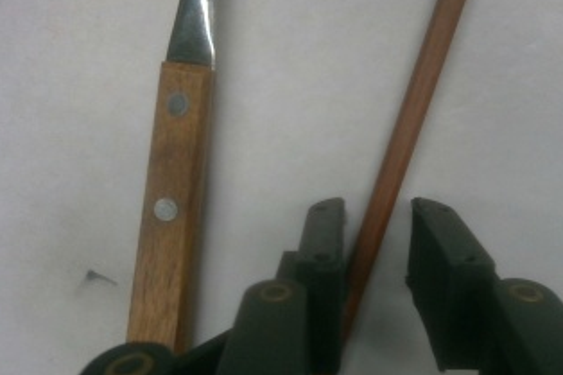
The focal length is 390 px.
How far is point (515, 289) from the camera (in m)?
0.068
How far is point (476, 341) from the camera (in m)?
0.072
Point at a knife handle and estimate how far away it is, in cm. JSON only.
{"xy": [167, 252], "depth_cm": 10.0}
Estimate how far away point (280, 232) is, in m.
0.111
